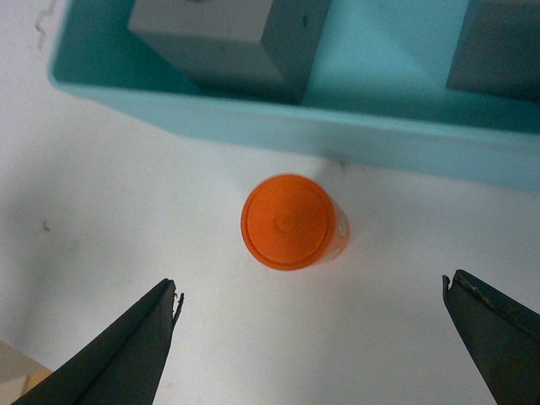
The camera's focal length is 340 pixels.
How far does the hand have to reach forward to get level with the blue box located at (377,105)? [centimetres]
Around 15.8 cm.
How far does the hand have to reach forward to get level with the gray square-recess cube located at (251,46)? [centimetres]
Around 11.8 cm.
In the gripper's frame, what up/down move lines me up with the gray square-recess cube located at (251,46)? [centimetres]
5.4 cm up.
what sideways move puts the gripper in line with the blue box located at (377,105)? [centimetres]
6.5 cm right.
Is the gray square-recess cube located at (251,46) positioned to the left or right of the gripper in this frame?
Left.
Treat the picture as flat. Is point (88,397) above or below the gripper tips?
Below.
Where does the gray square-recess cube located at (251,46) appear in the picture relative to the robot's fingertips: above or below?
Above.
